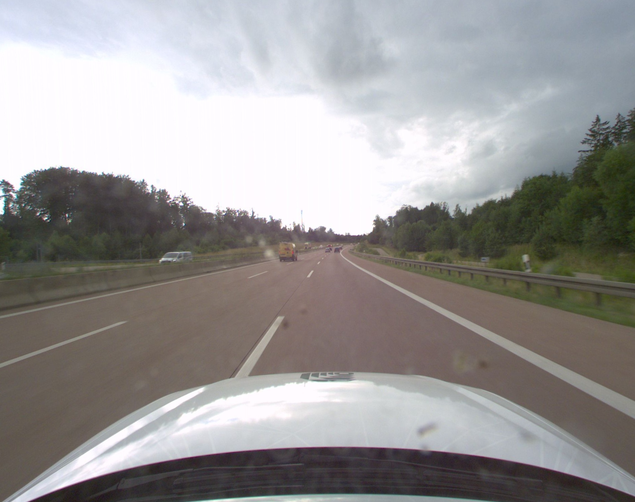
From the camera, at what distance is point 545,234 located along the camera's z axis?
45.6m

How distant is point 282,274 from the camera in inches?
852

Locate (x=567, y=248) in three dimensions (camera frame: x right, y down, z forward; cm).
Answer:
(3493, -33, 4519)

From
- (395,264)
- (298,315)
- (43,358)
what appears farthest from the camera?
(395,264)

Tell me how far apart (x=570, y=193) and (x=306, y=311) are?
49.4 metres

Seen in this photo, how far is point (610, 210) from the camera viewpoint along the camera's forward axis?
3615 centimetres

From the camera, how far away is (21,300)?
10.1 m

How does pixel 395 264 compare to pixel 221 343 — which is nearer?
pixel 221 343

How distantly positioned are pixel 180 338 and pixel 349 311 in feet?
12.9

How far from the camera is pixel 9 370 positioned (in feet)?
14.7

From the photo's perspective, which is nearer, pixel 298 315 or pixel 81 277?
pixel 298 315

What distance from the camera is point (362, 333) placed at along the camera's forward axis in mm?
5959

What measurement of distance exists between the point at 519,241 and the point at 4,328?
7074 cm

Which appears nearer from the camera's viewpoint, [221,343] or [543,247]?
[221,343]

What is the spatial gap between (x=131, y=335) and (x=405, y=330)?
5.16m

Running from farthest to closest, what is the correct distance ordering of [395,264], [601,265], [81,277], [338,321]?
[601,265]
[395,264]
[81,277]
[338,321]

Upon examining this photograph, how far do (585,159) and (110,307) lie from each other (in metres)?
73.0

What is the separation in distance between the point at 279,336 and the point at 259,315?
2115 mm

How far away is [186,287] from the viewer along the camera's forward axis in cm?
1502

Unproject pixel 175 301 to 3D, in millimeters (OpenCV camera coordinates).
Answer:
(-4508, 1571, 10513)

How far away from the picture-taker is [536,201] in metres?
56.1

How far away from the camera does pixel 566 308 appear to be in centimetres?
778

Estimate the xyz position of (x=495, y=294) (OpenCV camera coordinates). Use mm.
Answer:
(5786, 1394, 10578)
